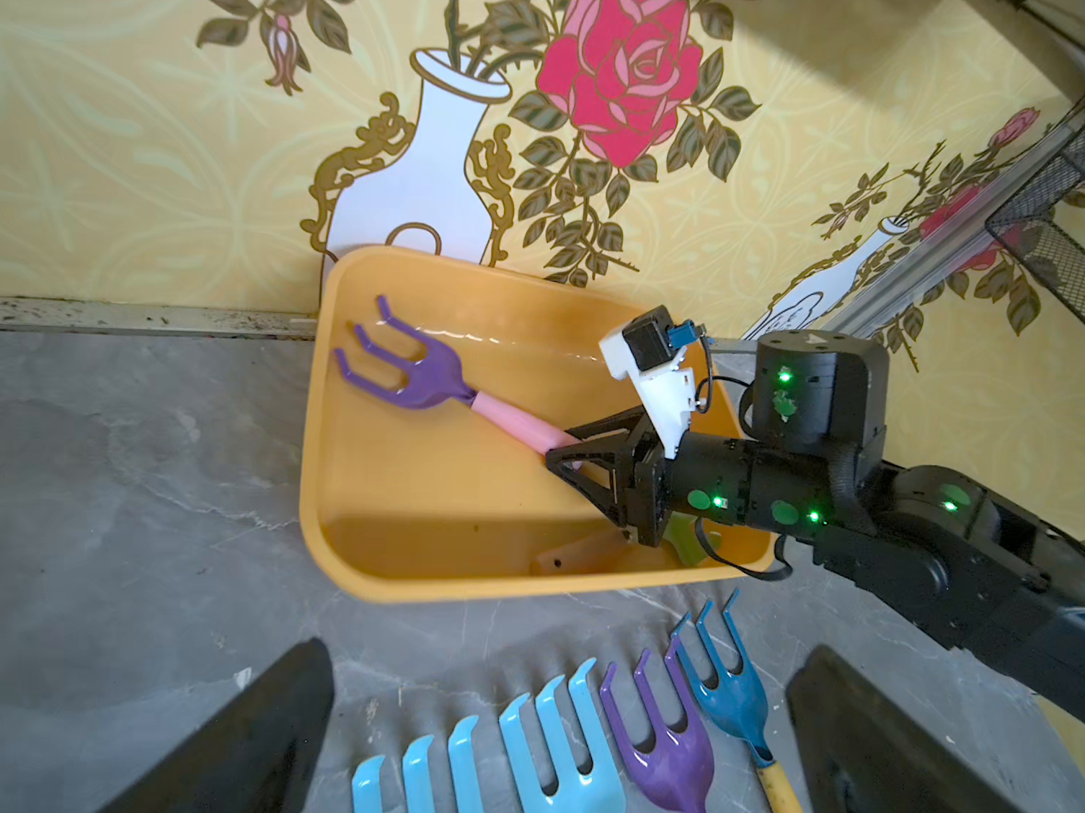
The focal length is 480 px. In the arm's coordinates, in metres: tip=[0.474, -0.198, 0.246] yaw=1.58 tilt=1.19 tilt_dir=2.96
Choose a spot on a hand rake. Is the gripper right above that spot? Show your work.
Hand rake: at (427, 379)
Spot straight below the gripper: (370, 759)
Offset right in the image ≈ -0.010 m (measured in the arm's xy plane; from this camera angle, the point appears right of the landing spot)
Offset up in the image ≈ 0.233 m
Image right, in the arm's axes = (cos(yaw), sin(yaw)) = (cos(1.58), sin(1.58)) = (-0.009, 1.000)
Image up, in the arm's axes = (-sin(yaw), cos(yaw)) = (-1.000, -0.009)
Move = offset right × image right + offset up × image up = -0.010 × (-0.009, 1.000) + 0.233 × (-1.000, -0.009) = (-0.233, -0.012) m
Goal = tip + move = (0.474, -0.198) + (-0.233, -0.012) = (0.241, -0.210) m
Length of the move = √((-0.233)² + (-0.012)²) = 0.233 m
Lined up (within 0.02 m)? 0.233 ≥ 0.02, so no
